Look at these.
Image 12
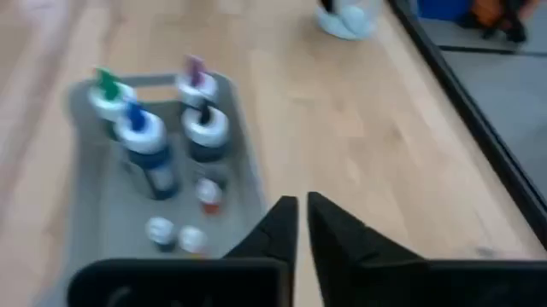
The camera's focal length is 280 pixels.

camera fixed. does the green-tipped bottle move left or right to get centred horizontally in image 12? right
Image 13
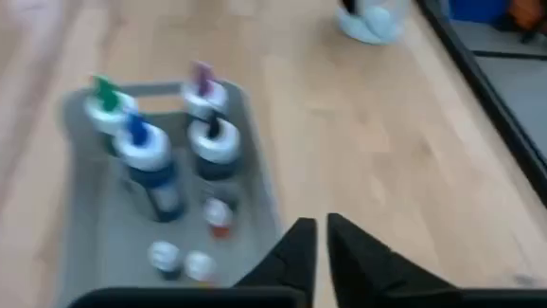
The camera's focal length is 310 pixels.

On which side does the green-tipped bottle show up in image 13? left
